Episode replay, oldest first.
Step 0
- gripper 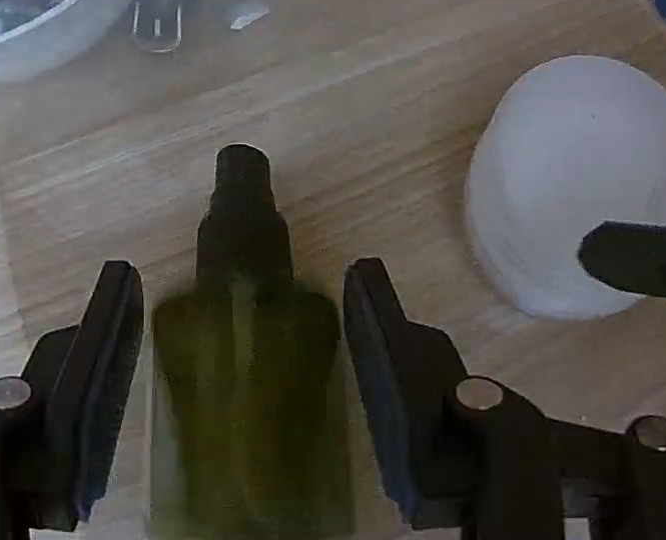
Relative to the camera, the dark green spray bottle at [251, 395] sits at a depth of 101 mm.
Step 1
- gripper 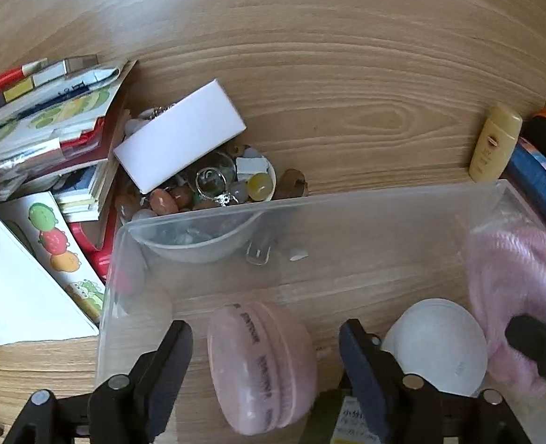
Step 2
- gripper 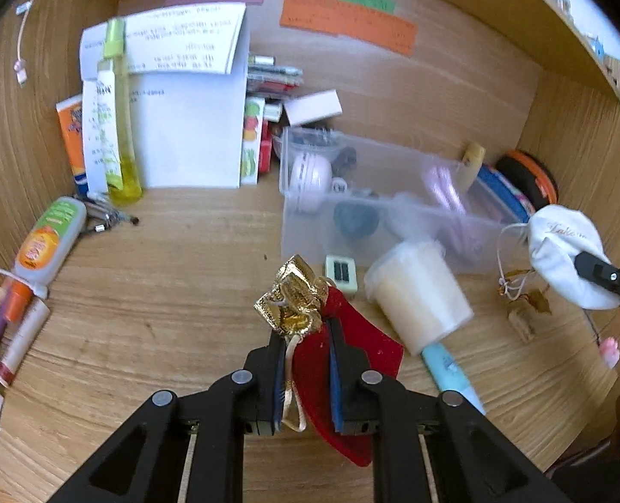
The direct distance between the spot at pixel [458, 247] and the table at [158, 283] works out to 268 mm.
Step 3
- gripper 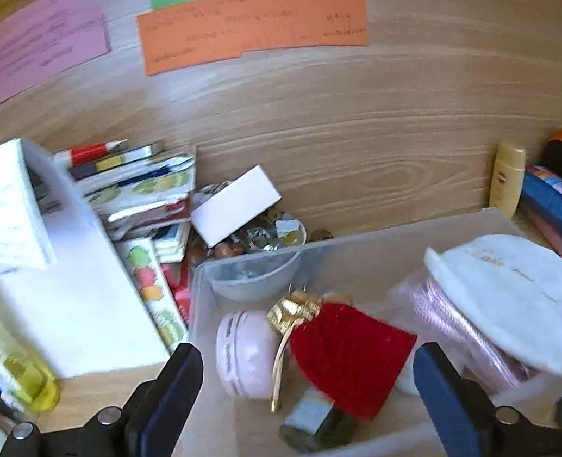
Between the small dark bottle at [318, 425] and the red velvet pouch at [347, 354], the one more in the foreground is the small dark bottle.
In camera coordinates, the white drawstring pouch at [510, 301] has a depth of 155 mm.
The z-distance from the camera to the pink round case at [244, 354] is 188 mm.
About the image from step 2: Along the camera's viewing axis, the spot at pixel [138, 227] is 230 mm out.
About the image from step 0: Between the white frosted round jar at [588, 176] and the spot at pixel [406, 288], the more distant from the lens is the spot at pixel [406, 288].
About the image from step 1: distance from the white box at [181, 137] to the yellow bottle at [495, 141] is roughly 313 mm
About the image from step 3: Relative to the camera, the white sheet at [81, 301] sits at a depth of 221 mm.
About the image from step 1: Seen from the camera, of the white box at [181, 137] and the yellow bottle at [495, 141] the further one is the yellow bottle.
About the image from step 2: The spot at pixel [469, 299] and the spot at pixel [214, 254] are 252 mm apart.
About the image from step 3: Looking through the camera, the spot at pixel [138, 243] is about 228 mm away.
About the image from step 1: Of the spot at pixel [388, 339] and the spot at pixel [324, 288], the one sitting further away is the spot at pixel [324, 288].
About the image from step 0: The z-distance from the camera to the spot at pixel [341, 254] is 167 mm.
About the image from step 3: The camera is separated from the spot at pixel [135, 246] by 228 mm.
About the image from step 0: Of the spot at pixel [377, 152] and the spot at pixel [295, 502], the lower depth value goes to the spot at pixel [295, 502].
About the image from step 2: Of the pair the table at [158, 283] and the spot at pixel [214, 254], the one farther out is the spot at pixel [214, 254].
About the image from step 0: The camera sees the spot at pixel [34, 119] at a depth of 162 mm.
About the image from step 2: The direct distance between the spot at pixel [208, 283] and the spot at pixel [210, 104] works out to 192 mm.
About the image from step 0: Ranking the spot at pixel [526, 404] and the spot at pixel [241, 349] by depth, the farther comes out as the spot at pixel [241, 349].
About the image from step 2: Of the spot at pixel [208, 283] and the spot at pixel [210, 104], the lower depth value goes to the spot at pixel [208, 283].
